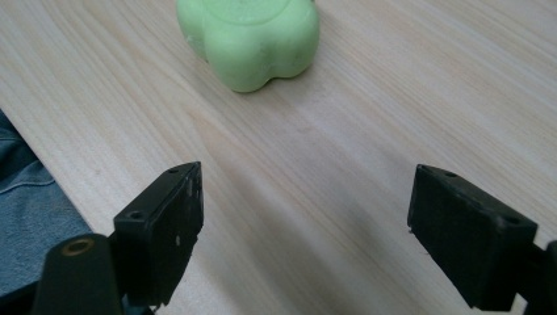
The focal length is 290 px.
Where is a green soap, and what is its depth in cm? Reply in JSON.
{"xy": [250, 41], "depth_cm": 11.6}
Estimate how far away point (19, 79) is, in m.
0.150
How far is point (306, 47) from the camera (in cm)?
12.7
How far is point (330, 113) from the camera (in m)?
0.142
